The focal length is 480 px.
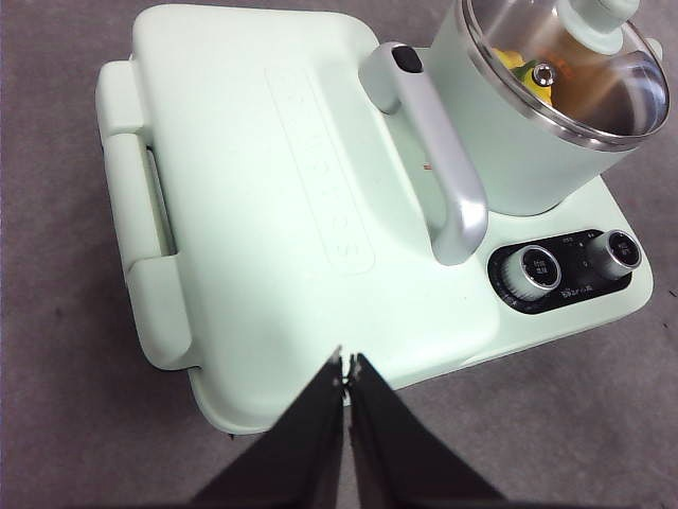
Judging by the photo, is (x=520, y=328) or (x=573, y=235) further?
(x=573, y=235)

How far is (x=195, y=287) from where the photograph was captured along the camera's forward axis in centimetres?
22.9

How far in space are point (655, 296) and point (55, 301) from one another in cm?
49.0

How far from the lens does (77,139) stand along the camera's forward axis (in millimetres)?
334

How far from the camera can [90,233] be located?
1.016 ft

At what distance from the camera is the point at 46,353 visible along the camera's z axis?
0.27 metres

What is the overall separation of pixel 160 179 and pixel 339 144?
0.10 meters

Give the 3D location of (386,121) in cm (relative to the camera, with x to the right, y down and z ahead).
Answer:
(2.5, -8.6, 30.9)

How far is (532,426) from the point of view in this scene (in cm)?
35.5

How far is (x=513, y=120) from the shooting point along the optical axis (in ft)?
0.95

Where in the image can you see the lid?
[592,86]

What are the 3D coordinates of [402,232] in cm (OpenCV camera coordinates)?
(3.2, -1.3, 27.5)

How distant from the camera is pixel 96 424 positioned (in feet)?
0.87

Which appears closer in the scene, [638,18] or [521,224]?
[521,224]

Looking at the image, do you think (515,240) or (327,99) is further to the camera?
(515,240)

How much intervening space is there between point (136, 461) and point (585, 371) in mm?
333

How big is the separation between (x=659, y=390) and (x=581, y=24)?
30.3 centimetres

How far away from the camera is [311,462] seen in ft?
0.25
